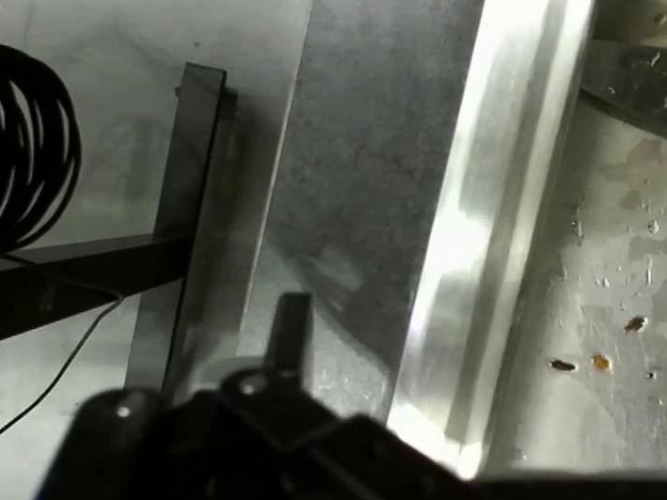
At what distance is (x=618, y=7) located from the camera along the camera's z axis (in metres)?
0.333

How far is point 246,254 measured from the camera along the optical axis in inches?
44.71

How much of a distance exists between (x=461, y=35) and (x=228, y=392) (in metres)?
0.157

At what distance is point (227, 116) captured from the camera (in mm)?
1110

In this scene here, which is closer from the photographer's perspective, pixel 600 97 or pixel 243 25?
pixel 600 97

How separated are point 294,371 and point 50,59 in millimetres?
1178

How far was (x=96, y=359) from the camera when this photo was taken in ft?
3.919

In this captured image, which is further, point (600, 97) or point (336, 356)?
point (600, 97)

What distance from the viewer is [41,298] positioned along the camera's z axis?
26.00 inches

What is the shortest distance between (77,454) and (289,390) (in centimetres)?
3.4

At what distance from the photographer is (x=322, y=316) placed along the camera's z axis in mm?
239

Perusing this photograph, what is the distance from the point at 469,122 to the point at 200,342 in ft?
3.240

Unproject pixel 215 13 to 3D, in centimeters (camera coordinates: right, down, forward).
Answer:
(-18.6, -37.7, 111.3)

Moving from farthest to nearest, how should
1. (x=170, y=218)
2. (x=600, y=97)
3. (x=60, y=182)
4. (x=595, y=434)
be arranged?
(x=170, y=218), (x=60, y=182), (x=595, y=434), (x=600, y=97)

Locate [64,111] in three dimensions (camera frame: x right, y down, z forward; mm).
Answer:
(-203, -105, 537)

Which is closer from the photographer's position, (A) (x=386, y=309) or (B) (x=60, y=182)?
(A) (x=386, y=309)

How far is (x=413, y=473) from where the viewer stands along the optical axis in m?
0.087

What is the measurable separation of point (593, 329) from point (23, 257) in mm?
511

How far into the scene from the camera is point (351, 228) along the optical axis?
235mm

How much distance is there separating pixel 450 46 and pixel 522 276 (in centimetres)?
8.0

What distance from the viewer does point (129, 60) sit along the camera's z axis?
113.6 cm

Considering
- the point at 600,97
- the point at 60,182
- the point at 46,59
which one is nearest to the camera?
the point at 600,97

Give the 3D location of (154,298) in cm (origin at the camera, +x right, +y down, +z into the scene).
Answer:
(-28.0, 7.6, 110.6)
